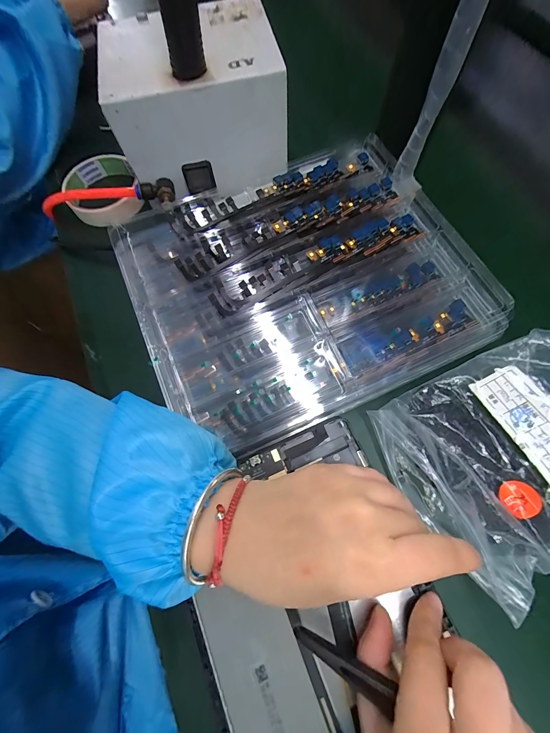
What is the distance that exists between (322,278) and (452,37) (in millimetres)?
170

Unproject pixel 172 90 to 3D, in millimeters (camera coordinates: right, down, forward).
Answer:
(-79, -213, 225)

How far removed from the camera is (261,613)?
190 millimetres

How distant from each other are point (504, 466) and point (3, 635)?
0.35 metres

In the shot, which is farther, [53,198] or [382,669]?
[53,198]

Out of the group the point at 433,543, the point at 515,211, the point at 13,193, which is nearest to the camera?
the point at 433,543

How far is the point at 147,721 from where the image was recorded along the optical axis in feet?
0.94

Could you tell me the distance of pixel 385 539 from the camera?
14.2cm

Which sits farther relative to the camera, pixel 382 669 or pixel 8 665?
pixel 8 665

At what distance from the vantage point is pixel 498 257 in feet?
2.41

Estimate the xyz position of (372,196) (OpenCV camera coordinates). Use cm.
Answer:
(8.6, -15.0, 25.8)

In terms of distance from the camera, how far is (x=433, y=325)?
23.4 cm

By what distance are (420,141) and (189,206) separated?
20.7 cm

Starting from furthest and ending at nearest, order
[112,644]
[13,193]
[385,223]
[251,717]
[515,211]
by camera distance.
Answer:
1. [515,211]
2. [13,193]
3. [112,644]
4. [385,223]
5. [251,717]

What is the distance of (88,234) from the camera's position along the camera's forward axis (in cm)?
32.4

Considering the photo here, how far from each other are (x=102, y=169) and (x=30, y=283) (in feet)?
1.11

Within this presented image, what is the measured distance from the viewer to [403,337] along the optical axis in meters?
0.23

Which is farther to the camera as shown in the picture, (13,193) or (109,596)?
(13,193)

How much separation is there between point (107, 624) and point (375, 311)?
15.09 inches

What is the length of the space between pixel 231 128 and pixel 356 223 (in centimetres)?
16.5

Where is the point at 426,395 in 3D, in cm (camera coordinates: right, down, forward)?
(12.5, 2.4, 24.0)

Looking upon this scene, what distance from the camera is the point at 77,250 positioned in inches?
12.20

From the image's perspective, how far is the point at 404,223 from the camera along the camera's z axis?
0.814ft
